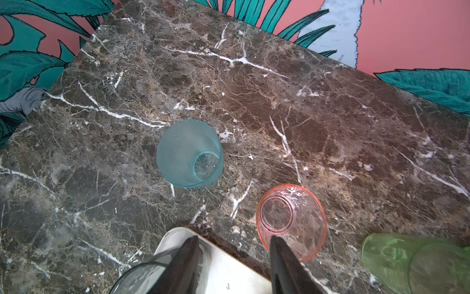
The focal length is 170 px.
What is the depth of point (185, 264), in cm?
7.8
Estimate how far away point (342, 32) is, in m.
0.310
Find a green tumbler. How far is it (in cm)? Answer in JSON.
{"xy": [418, 265], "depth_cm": 18.2}
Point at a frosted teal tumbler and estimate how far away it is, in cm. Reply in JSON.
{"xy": [190, 158], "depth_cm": 19.8}
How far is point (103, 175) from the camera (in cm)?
31.7
